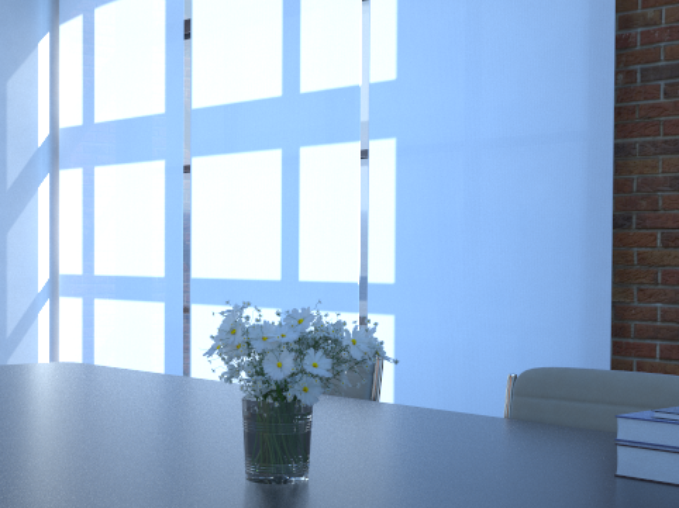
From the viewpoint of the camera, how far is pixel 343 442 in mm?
2537

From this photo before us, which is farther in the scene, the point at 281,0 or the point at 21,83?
the point at 21,83

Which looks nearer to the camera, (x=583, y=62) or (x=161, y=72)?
(x=583, y=62)

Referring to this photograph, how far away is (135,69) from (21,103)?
36.1 inches

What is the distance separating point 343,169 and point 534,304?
1181 millimetres

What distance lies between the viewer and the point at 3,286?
716 centimetres

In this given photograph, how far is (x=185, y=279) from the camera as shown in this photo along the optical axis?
7348 millimetres

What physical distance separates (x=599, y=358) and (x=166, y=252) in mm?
2662

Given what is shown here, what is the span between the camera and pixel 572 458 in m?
2.40

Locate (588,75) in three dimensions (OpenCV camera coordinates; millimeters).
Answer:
(900, -652, 4726)

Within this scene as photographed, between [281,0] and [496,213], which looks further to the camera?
[281,0]

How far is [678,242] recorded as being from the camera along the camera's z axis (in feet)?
14.9

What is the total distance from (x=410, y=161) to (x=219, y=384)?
6.56ft

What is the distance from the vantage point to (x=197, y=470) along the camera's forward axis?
2.17 m

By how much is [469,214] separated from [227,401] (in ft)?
7.04

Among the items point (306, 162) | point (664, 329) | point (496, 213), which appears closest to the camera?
point (664, 329)

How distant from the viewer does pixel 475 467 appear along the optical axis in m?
2.27

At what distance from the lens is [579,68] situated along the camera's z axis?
475 centimetres

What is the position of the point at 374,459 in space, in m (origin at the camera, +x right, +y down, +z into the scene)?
(0.06, 0.38, 2.33)

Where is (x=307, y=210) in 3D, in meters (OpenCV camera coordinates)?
(-0.15, -0.20, 5.78)

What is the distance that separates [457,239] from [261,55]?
1.50 m

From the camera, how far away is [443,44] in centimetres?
521

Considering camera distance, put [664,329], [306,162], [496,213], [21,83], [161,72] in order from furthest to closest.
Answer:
[21,83]
[161,72]
[306,162]
[496,213]
[664,329]
